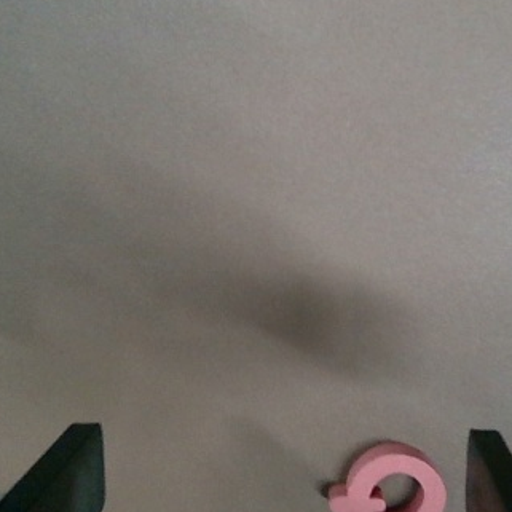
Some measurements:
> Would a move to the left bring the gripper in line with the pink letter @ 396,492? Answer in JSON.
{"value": false}
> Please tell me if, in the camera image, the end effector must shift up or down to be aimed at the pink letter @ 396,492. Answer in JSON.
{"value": "down"}
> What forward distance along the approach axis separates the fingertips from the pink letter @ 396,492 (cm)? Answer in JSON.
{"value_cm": 4.8}
